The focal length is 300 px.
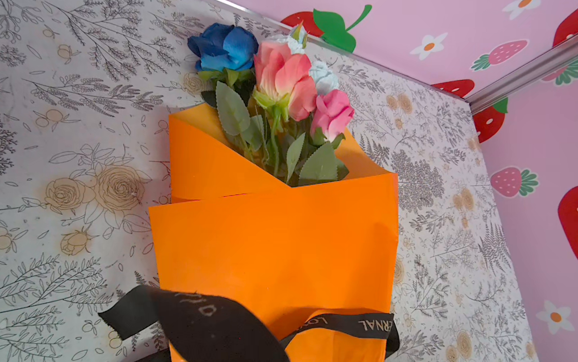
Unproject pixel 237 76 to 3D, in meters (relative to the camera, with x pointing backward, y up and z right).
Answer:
(-0.341, 0.105, -0.056)

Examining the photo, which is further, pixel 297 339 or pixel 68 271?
pixel 297 339

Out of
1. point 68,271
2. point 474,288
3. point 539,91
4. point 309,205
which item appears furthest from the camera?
point 539,91

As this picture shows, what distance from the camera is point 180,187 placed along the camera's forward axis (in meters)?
0.272

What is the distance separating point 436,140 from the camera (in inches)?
23.94

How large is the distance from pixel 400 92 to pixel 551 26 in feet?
0.977

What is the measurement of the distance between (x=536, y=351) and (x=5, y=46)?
3.186 ft

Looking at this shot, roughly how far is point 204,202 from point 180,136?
0.200 feet

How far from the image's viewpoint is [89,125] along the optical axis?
0.283 meters

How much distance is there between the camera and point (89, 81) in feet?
0.972

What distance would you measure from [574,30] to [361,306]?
67.8cm

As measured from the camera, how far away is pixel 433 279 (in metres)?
0.475

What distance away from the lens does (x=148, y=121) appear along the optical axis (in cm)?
31.4

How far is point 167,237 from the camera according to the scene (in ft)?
0.827

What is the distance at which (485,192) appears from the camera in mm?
654

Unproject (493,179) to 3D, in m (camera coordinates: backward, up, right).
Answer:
(-0.738, 0.000, 0.499)

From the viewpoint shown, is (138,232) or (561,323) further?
(561,323)
